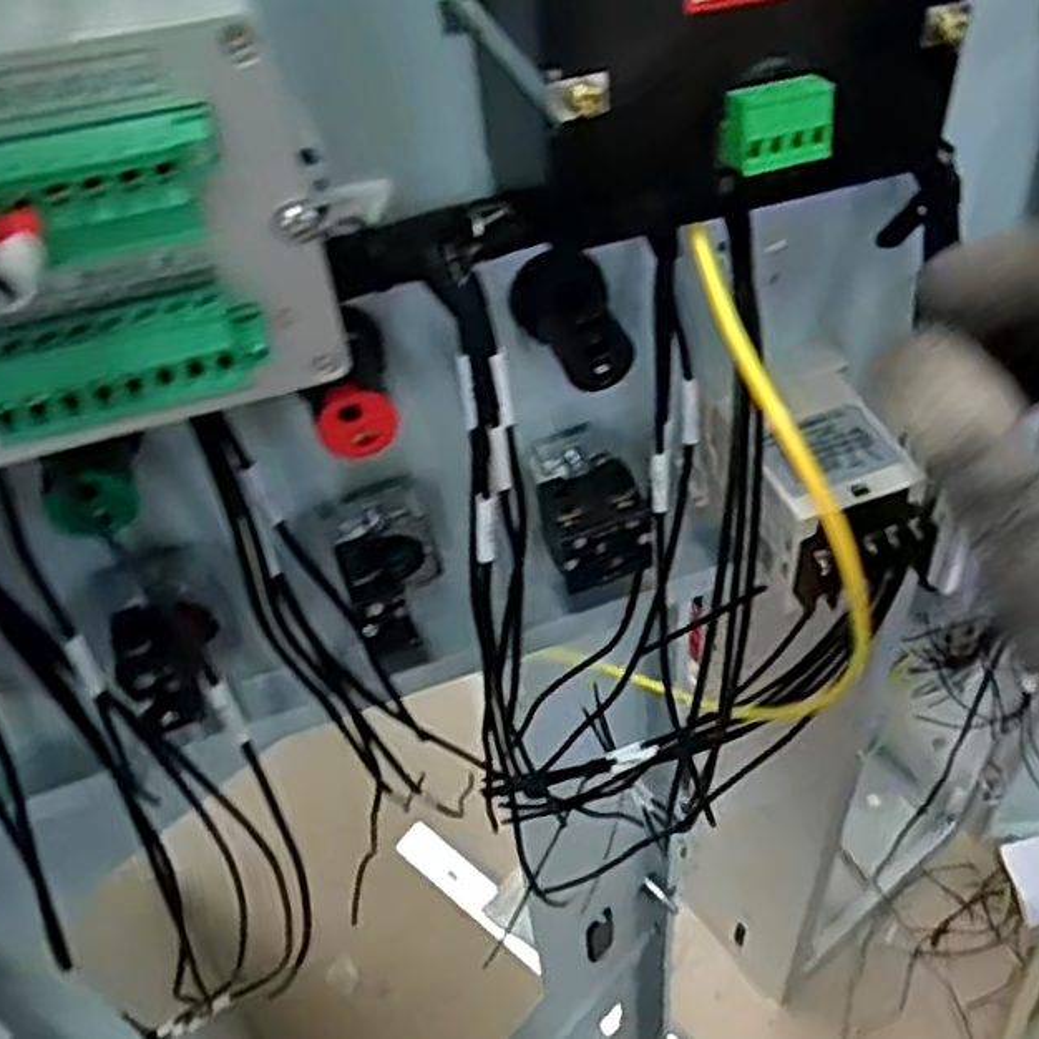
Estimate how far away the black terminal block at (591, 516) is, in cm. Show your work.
Edge pixels: (564, 429), (621, 595)
True size ~ 5.7 cm
Size in pixels = sqrt((621 - 564)**2 + (595 - 429)**2) = 176 px
Focal length ~ 1040 px
Depth = focal length * true size / size in pixels = 1040 * 5.7 / 176 = 33.7 cm
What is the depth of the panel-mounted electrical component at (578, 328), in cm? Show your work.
Edge pixels: (540, 252), (601, 391)
True size ~ 4.2 cm
Size in pixels = sqrt((601 - 540)**2 + (391 - 252)**2) = 152 px
Depth = focal length * true size / size in pixels = 1040 * 4.2 / 152 = 28.7 cm
